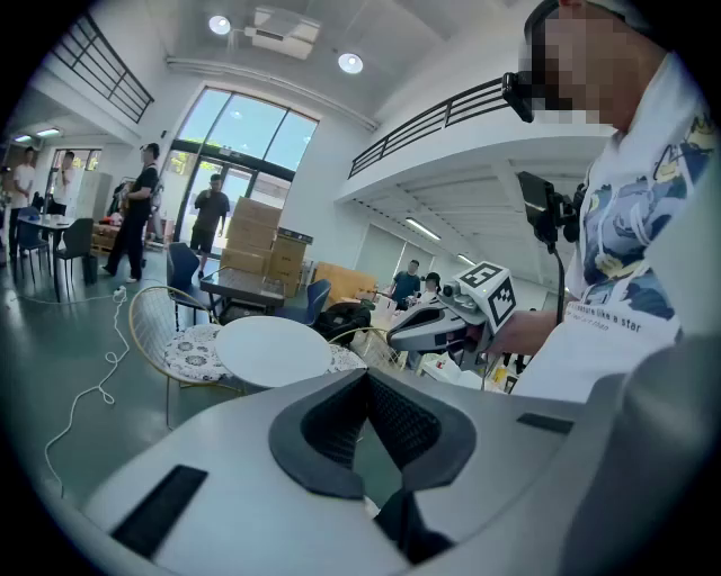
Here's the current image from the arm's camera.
**Question:** Give me the depth of the spot at (439,347). Use metres.
**Answer:** 0.23 m.

**Question:** Depth to the spot at (309,141), please. Use metres.
**Answer:** 3.07 m.

**Question:** How far into the scene is the spot at (260,143), counting from the camera (metres)?
**Answer:** 2.63 m.

**Question:** Please tell me the depth of the spot at (275,168) as seen from the camera. Use metres.
**Answer:** 3.05 m.

**Question:** camera distance: the spot at (281,141) less than the spot at (259,210)? Return a boolean.
**Answer:** False

